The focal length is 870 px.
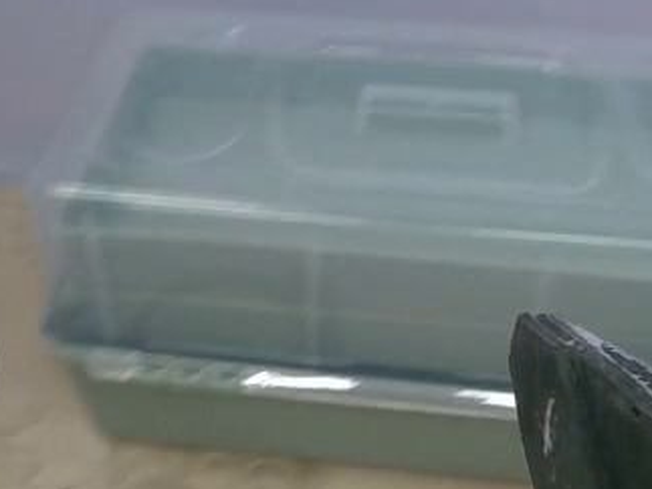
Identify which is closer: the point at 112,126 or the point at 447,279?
the point at 447,279

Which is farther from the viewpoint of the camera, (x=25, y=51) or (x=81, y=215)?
(x=25, y=51)

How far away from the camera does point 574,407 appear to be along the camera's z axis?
0.12m

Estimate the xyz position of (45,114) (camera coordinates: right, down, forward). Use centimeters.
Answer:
(-24.0, -11.2, 73.1)

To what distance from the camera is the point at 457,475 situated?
54.4 centimetres

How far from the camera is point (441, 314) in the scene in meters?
0.43

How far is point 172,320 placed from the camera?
458 mm

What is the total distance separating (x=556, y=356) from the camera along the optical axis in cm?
12.8

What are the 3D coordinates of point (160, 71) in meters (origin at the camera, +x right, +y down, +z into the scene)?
(-0.095, -0.099, 0.488)

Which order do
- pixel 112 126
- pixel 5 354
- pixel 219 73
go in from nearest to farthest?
pixel 112 126, pixel 219 73, pixel 5 354

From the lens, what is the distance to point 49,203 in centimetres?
42.4

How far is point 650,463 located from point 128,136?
1.260ft

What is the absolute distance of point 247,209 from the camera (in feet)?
1.36

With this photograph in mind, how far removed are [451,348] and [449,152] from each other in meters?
0.10

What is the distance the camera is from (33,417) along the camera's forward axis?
1.887 ft

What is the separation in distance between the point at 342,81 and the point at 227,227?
0.389 ft

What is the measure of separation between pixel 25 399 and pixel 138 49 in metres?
0.25
